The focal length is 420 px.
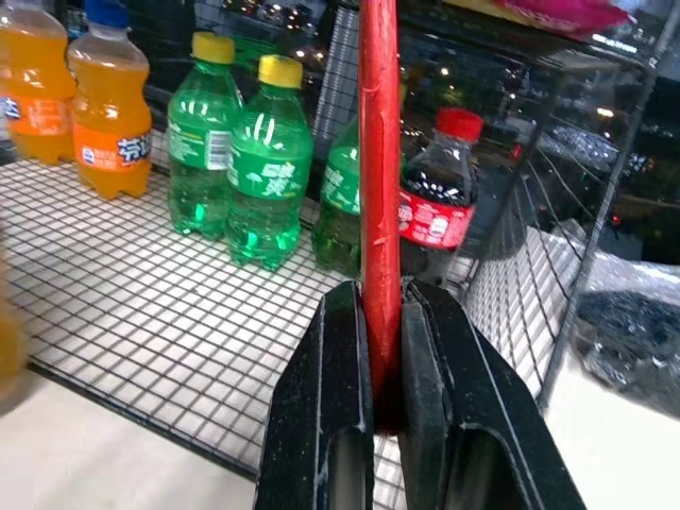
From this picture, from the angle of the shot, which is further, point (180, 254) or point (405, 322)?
point (180, 254)

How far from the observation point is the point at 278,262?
35.9 centimetres

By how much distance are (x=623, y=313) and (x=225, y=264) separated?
33.7cm

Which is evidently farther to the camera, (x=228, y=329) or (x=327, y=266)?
(x=327, y=266)

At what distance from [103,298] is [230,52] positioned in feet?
0.662

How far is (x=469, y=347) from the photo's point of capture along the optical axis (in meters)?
0.068

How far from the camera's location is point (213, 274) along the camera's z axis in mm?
337

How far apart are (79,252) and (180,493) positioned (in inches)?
8.27

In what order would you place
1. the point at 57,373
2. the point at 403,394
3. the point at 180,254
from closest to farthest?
the point at 403,394 → the point at 57,373 → the point at 180,254

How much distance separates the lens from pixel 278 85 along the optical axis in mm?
299

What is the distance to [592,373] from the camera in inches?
13.54

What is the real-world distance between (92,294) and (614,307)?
41.1cm

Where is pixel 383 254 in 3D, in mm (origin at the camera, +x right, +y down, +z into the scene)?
(9, 0, 75)

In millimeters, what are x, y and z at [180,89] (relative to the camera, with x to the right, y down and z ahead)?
(-121, -129, 331)

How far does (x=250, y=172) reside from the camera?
0.310 metres

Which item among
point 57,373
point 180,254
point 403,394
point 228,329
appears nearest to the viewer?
point 403,394

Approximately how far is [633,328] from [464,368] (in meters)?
0.353

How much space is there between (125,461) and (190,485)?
0.032m

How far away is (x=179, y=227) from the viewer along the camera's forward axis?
374 millimetres

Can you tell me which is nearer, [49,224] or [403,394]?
[403,394]

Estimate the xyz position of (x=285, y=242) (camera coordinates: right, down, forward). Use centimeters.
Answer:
(-4.0, -0.9, 35.1)

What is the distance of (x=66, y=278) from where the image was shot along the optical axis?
285 millimetres

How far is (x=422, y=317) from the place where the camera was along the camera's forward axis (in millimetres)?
75
